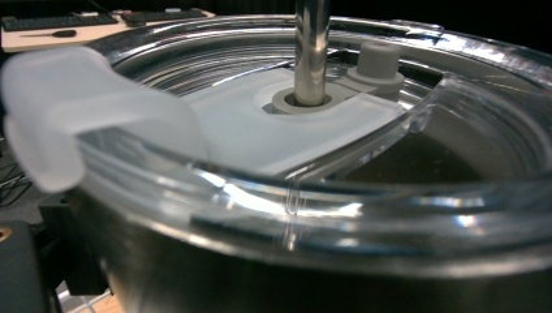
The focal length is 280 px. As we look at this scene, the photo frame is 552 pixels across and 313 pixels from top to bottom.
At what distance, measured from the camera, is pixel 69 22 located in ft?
4.372

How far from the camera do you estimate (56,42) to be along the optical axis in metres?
1.102

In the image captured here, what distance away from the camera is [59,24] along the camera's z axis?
4.247 ft

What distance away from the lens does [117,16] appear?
4.871 ft
